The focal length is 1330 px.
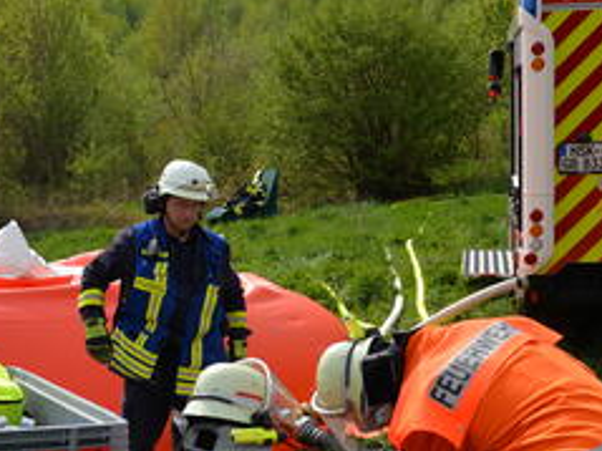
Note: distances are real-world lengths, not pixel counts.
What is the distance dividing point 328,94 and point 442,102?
7.03ft

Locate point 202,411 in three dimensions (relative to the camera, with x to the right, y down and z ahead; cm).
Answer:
(-24, 45, 322)

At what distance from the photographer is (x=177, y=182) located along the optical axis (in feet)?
17.5

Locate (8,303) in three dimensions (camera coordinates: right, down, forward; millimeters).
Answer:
(-1580, 423, 7115)

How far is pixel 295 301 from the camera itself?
8.03 meters

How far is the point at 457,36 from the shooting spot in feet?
88.9

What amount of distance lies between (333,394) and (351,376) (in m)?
0.07

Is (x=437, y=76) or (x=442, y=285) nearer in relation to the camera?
(x=442, y=285)

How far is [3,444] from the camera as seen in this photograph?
318 centimetres

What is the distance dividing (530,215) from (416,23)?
1712 centimetres

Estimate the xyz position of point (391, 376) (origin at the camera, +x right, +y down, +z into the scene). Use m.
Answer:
(0.23, 0.38, 3.38)

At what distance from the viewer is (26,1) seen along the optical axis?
30.9 metres

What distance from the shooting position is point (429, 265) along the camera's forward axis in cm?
1271

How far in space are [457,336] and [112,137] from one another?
30825 millimetres

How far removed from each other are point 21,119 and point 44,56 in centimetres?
163

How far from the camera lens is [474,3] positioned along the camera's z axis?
2930 cm

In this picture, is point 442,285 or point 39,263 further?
point 442,285

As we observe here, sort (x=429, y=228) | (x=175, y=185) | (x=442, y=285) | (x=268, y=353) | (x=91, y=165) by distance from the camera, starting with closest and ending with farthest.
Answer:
(x=175, y=185) < (x=268, y=353) < (x=442, y=285) < (x=429, y=228) < (x=91, y=165)

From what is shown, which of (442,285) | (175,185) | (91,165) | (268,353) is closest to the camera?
(175,185)

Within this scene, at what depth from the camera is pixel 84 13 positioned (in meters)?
33.5

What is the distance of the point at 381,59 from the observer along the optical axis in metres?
25.0

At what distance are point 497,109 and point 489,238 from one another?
1314cm

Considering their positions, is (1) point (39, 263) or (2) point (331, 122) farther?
(2) point (331, 122)
